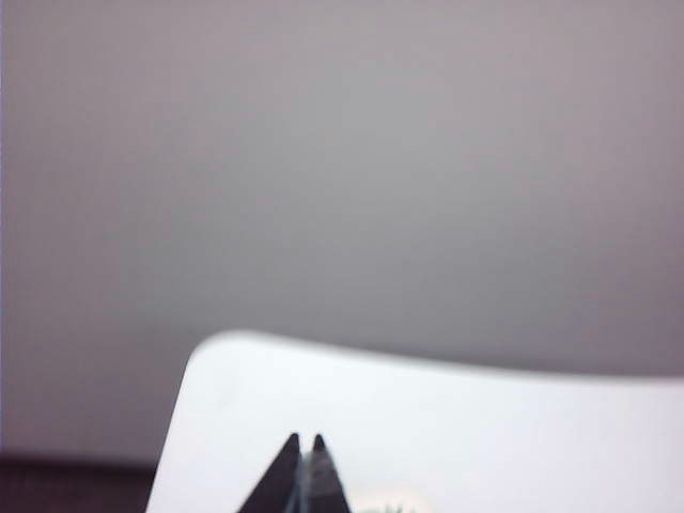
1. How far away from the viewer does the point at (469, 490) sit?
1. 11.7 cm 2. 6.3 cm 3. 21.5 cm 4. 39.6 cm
4.
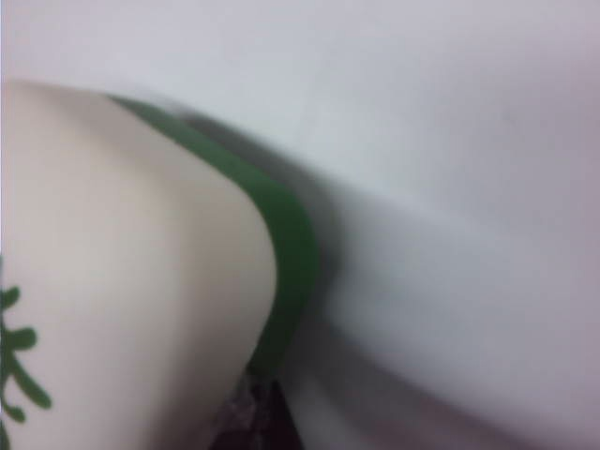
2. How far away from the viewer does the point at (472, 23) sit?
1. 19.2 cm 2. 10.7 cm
2.
